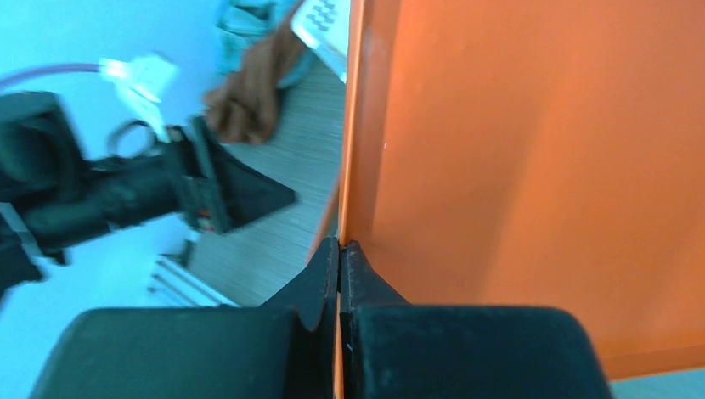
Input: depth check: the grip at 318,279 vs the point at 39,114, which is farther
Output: Farther: the point at 39,114
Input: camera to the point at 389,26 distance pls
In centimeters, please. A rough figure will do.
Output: Roughly 14 centimeters from the viewpoint.
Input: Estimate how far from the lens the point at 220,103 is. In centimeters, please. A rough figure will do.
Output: 64 centimeters or so.
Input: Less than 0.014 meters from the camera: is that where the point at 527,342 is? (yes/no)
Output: no
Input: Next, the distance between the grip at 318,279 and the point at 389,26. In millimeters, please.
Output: Best guess: 96 millimeters.
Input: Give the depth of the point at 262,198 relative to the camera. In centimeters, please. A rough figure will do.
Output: About 33 centimeters.
